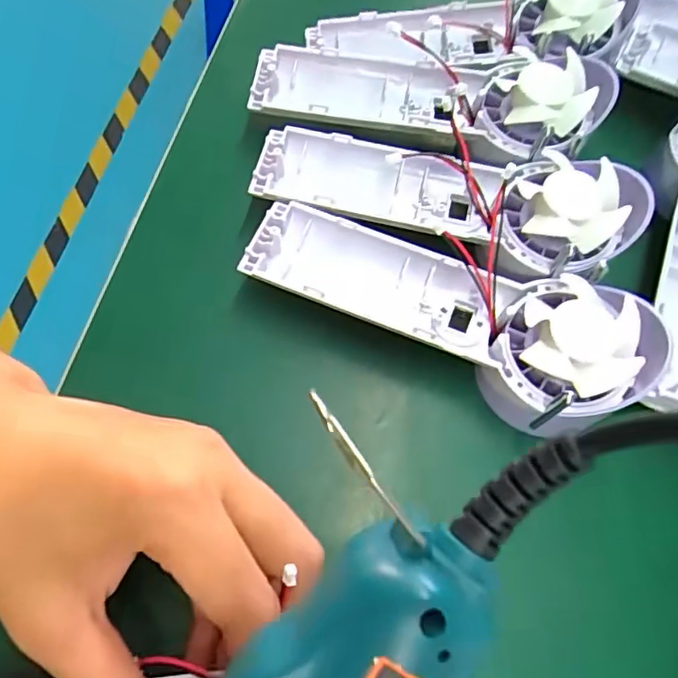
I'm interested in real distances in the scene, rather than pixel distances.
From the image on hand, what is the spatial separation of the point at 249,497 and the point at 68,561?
5.6 cm

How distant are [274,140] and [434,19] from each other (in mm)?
124

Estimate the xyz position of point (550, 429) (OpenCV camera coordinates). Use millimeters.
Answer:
(91, 39, 249)

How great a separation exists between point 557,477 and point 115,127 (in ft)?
4.38

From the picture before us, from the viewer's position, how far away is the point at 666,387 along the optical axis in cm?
24.3

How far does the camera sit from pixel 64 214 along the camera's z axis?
117.5cm

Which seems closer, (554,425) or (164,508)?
(164,508)

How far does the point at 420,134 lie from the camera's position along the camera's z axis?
11.57 inches

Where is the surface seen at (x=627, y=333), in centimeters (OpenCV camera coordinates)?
(11.5, -0.2, 23.0)

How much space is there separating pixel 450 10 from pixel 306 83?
0.310 ft

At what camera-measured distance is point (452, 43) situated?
0.33m

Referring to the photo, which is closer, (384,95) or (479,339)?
(479,339)

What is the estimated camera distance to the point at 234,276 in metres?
0.35

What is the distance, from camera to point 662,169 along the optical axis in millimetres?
290

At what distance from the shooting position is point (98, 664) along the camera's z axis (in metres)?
0.17

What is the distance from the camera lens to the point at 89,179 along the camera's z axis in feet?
3.96

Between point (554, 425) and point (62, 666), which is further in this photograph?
point (554, 425)

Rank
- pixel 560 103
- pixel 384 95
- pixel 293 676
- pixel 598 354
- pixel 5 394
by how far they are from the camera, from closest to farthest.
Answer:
pixel 293 676 → pixel 5 394 → pixel 598 354 → pixel 560 103 → pixel 384 95

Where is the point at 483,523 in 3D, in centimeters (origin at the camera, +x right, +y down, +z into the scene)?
(3.1, 4.0, 12.4)

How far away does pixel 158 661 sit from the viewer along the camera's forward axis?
0.635 ft

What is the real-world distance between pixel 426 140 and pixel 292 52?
8.6 cm

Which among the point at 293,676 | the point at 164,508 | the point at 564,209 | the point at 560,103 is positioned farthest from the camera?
the point at 560,103

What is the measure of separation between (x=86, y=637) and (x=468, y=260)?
7.95 inches
